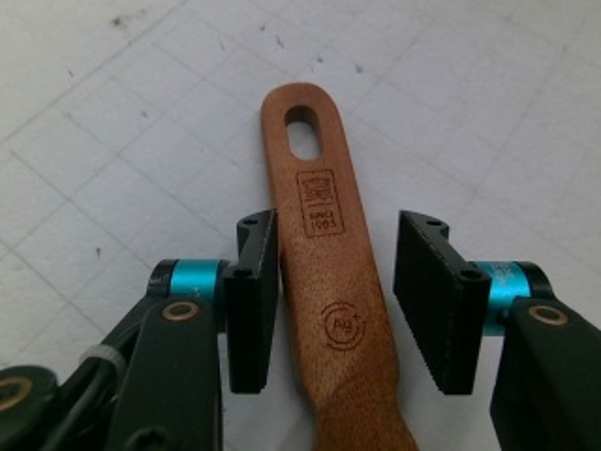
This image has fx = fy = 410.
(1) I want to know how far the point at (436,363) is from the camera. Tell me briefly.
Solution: The depth is 7.7 cm.
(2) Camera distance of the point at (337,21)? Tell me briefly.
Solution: 15.4 cm or so.
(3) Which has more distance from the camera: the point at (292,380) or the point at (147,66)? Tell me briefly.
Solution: The point at (147,66), I'd say.
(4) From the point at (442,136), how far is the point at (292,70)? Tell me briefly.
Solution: The distance is about 5.6 cm.
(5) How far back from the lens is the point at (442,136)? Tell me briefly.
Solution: Close to 13.6 cm.
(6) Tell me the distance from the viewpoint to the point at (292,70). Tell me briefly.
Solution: Maybe 14.3 cm.
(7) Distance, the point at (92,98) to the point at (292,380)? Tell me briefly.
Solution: They're about 10.9 cm apart.
